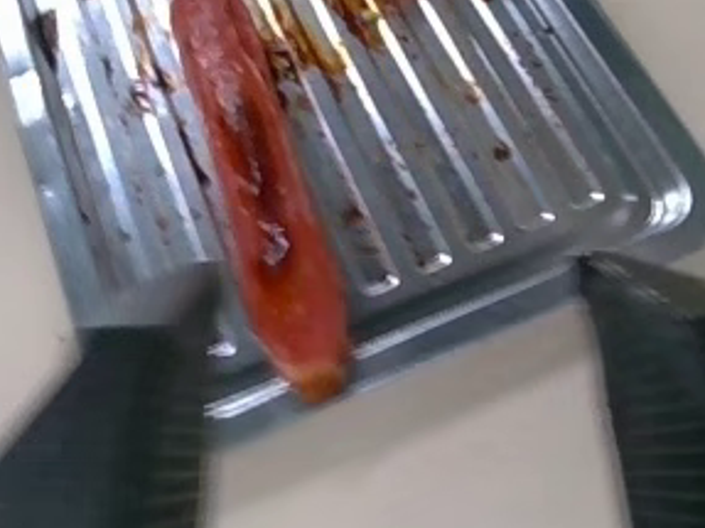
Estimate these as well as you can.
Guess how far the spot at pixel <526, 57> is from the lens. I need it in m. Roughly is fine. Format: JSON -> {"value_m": 0.24}
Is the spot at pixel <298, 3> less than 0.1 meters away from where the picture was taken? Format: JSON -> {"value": false}
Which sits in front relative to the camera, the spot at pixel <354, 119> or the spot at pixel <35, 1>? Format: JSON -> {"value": "spot at pixel <354, 119>"}
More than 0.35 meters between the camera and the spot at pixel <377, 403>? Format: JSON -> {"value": false}
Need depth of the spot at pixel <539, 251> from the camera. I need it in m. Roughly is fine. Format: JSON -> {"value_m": 0.21}
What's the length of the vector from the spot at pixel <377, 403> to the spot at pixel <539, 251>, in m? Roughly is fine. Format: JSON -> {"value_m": 0.05}
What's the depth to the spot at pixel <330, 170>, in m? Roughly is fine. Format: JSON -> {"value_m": 0.22}
